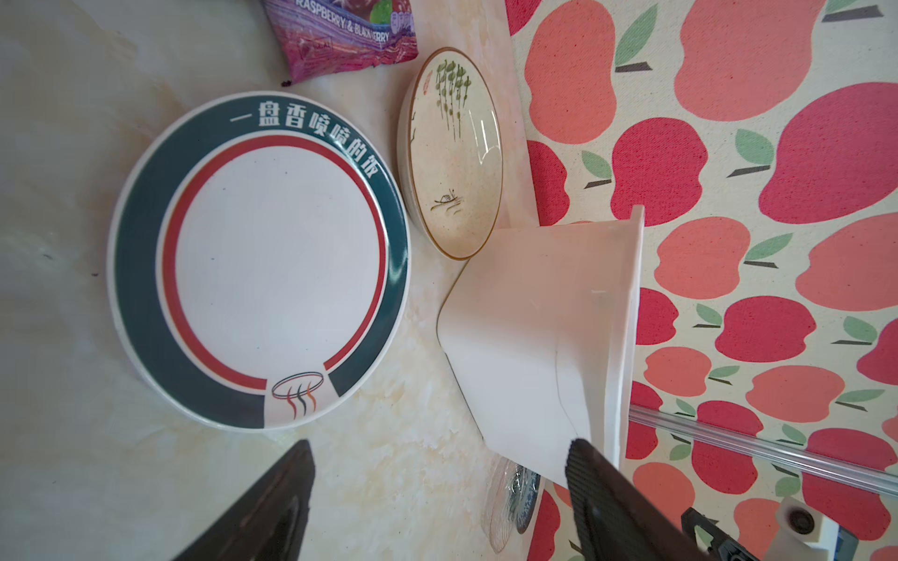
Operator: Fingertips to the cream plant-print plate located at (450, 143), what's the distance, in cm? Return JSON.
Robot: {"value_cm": 29.0}
